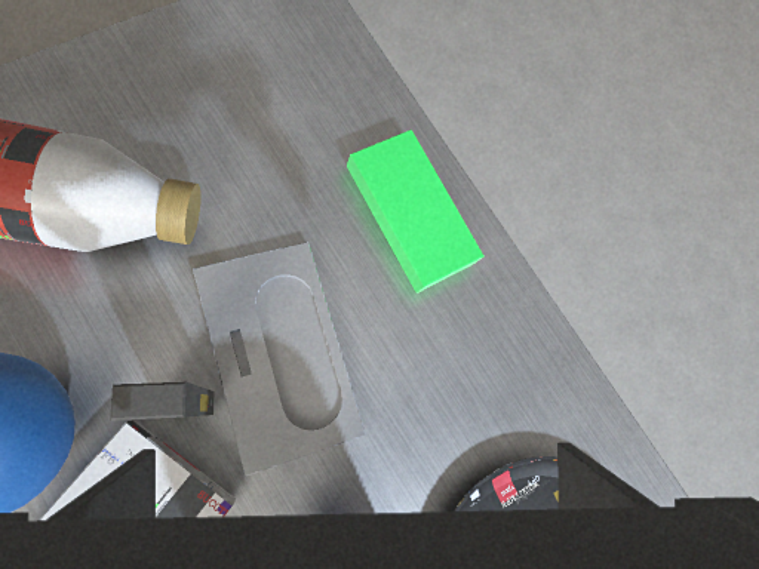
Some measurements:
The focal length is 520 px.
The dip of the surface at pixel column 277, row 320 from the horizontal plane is 0°.
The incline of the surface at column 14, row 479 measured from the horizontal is 57°.
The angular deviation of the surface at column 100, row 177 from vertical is 64°.
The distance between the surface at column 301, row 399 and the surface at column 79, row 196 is 0.14 meters.
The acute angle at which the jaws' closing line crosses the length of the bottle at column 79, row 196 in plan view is 8°.
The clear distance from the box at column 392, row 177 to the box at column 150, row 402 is 0.12 meters.
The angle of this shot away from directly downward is 18°.
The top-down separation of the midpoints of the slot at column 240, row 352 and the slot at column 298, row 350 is 0.03 meters.
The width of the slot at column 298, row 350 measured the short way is 0.03 meters.
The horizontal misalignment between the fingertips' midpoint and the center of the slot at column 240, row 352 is 0.06 meters.
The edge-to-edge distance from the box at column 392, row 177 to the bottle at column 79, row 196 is 0.08 meters.
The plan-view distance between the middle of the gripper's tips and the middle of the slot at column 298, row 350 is 0.05 meters.
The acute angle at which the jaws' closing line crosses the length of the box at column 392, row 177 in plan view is 62°.
